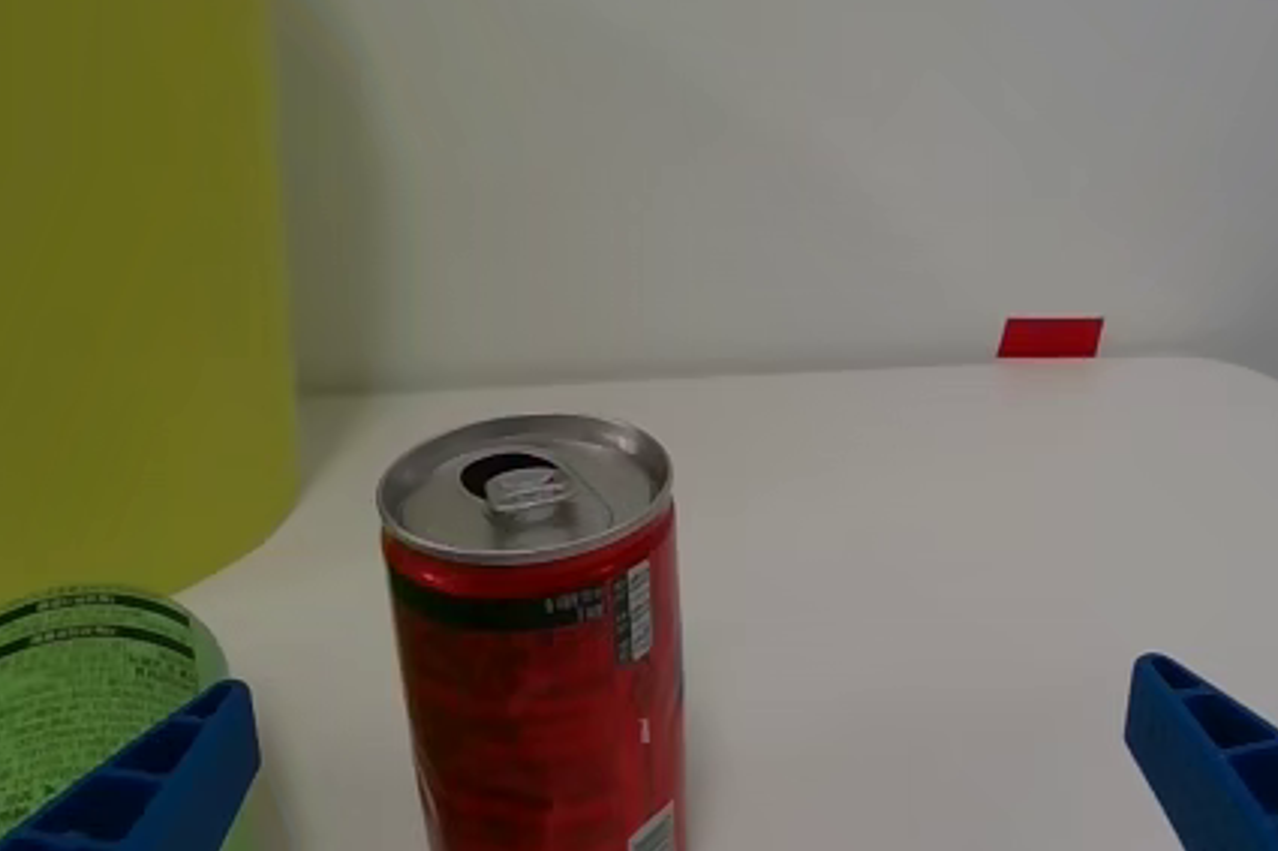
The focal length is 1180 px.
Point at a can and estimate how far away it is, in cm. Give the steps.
Position in the image: (536, 708)
Endpoints: (410, 714), (683, 695)
Apparent span = sqrt((683 - 410)**2 + (714 - 695)**2) = 274 px
Actual span ~ 5.0 cm
Depth = focal length * actual span / apparent span = 1180 * 5.0 / 274 = 21.5 cm
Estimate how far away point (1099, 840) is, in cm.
26.6
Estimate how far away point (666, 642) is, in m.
0.21
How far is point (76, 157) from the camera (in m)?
0.30
